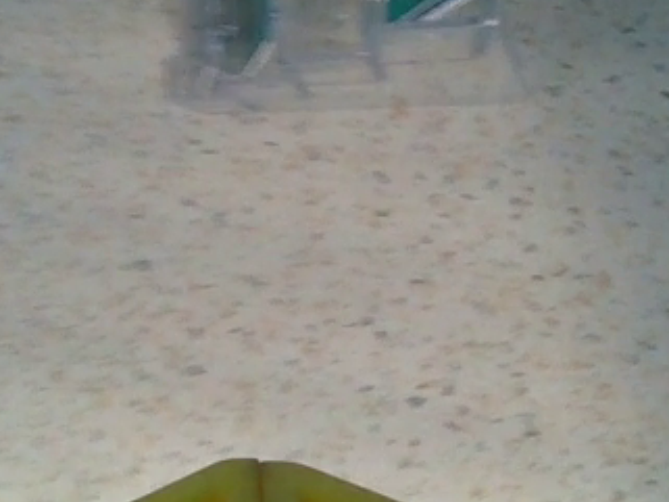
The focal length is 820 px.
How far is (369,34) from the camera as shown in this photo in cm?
24.0

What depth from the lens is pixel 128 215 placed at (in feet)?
0.873

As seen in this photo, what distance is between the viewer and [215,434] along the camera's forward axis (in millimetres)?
260

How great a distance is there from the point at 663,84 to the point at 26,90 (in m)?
0.203

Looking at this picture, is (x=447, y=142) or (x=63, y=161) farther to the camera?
(x=63, y=161)

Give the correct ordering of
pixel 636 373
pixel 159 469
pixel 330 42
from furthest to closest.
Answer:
pixel 159 469 → pixel 330 42 → pixel 636 373

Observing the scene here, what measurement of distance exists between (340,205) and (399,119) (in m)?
0.030

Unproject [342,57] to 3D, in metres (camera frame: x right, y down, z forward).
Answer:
(0.002, -0.058, 0.242)

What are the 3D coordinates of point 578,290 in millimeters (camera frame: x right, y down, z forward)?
(65, 10, 226)

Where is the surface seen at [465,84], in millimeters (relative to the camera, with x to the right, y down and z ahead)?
(37, -47, 233)

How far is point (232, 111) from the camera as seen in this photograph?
25.4cm

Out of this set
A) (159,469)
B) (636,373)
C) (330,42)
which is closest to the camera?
(636,373)

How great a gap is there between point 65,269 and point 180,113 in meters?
0.068

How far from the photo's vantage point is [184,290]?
261mm

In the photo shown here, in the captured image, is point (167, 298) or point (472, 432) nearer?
point (472, 432)

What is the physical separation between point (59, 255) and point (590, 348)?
6.75 inches

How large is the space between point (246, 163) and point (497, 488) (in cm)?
11.9

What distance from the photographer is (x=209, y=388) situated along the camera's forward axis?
0.853ft

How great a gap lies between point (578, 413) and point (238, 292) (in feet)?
0.339

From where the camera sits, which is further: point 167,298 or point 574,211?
point 167,298

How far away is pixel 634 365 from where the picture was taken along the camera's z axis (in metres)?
0.223

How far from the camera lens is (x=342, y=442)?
0.247 metres

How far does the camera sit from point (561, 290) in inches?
8.96
